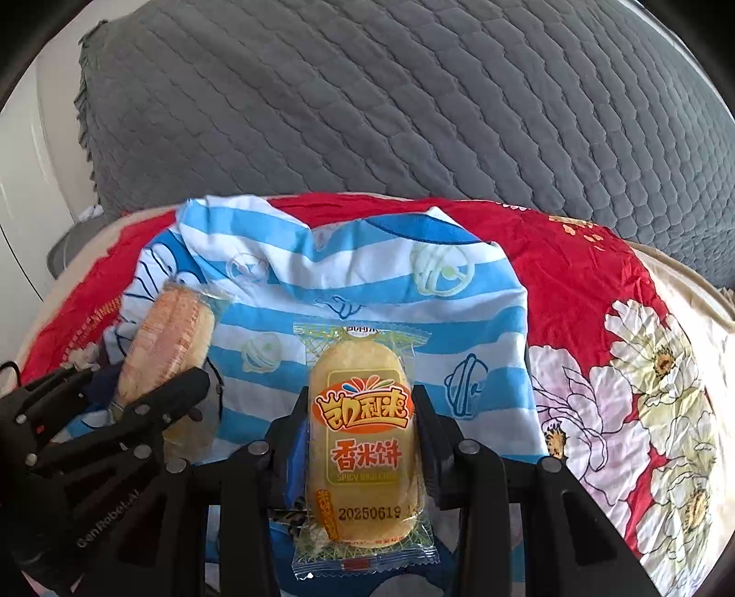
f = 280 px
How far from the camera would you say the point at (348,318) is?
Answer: 21.6 cm
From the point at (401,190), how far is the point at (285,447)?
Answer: 40.6 cm
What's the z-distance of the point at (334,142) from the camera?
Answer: 35.8 cm
